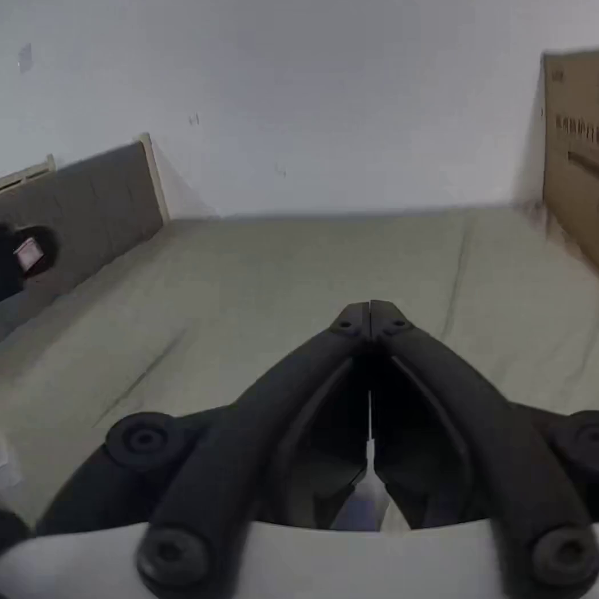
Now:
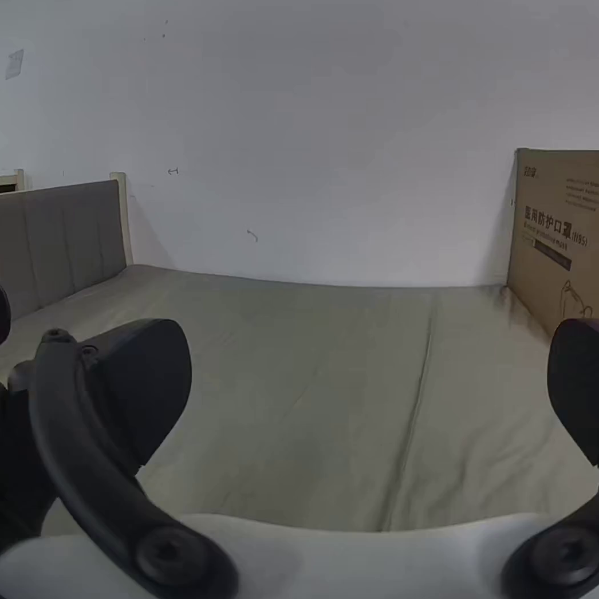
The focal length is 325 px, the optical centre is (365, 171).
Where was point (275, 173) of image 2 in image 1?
[294, 106]
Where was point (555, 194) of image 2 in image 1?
[585, 100]
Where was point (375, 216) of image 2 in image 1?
[400, 136]
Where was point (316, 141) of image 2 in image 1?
[331, 67]
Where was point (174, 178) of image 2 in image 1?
[196, 128]
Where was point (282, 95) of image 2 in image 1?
[289, 26]
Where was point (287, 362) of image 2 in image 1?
[318, 293]
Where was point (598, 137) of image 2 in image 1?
out of view
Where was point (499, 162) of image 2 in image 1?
[525, 73]
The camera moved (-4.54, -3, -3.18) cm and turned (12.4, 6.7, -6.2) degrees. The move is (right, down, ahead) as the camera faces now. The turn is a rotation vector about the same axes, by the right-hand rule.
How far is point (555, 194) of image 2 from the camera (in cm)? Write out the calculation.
Match in image 1: (585, 100)
Lens distortion: too large to triangulate
Depth ~ 79.1 cm
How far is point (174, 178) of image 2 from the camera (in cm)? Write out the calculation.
Match in image 1: (196, 128)
Lens distortion: too large to triangulate
Depth ~ 111.4 cm
